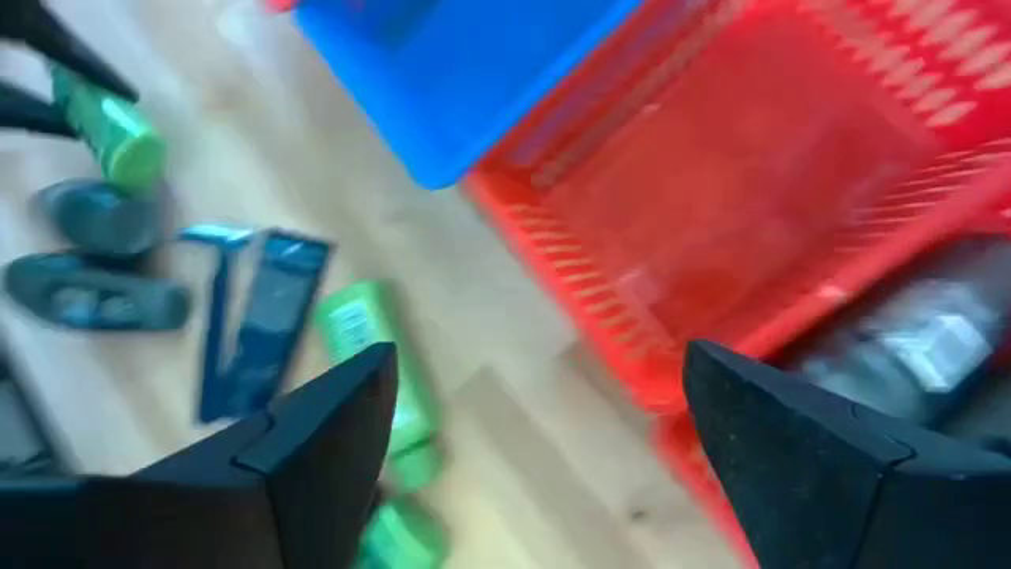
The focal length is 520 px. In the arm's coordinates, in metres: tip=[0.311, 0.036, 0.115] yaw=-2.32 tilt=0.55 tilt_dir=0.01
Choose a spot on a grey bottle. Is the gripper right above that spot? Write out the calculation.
Grey bottle: at (932, 339)
Where the gripper would land: (614, 344)
Offset right in the picture ≈ 0.096 m
Offset up in the picture ≈ 0.004 m
Picture right, in the arm's axes = (cos(yaw), sin(yaw)) = (cos(-2.32), sin(-2.32)) = (-0.681, -0.732)
Picture up, in the arm's axes = (-sin(yaw), cos(yaw)) = (0.732, -0.681)
Move = offset right · picture right + offset up · picture up = 0.096 · (-0.681, -0.732) + 0.004 · (0.732, -0.681) = (-0.062, -0.073) m
New position = tip + move = (0.311, 0.036) + (-0.062, -0.073) = (0.249, -0.037) m
Length of the move = √((-0.062)² + (-0.073)²) = 0.096 m
Lined up (within 0.02 m)? 0.096 ≥ 0.02, so no
